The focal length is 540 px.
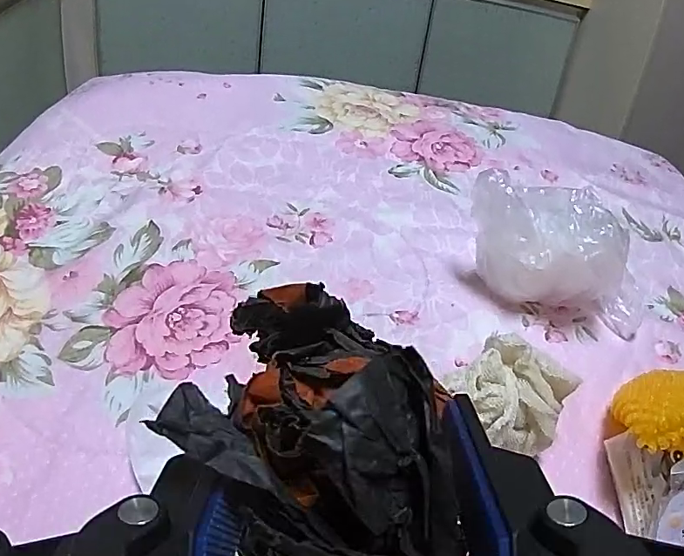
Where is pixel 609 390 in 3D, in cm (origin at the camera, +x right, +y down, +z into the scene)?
(14.4, 6.1, 26.0)

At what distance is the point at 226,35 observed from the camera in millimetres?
1041

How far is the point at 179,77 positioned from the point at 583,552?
1.616 ft

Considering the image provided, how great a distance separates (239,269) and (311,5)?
3.030ft

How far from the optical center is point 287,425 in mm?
99

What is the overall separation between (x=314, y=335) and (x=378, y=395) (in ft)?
0.092

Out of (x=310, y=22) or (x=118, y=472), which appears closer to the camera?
(x=118, y=472)

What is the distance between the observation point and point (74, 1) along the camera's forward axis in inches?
36.54

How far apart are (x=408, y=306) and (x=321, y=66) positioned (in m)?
0.961

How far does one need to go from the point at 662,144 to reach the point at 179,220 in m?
1.124

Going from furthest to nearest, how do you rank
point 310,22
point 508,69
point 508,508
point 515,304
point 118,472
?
point 508,69
point 310,22
point 515,304
point 118,472
point 508,508

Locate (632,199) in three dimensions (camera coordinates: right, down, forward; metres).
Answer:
(0.257, -0.070, 0.424)

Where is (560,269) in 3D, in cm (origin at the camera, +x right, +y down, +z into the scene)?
(11.8, -0.5, 27.3)

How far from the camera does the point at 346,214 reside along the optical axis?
349 millimetres

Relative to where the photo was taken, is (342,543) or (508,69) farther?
(508,69)

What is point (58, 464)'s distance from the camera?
191mm

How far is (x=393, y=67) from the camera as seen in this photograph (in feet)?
3.741

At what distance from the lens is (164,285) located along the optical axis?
277 mm

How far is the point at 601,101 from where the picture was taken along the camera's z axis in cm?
107.1

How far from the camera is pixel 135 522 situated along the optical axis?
71 mm

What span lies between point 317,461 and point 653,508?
0.566 ft

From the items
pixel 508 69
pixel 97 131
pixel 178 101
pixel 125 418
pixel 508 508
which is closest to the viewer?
pixel 508 508

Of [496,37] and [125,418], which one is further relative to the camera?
[496,37]
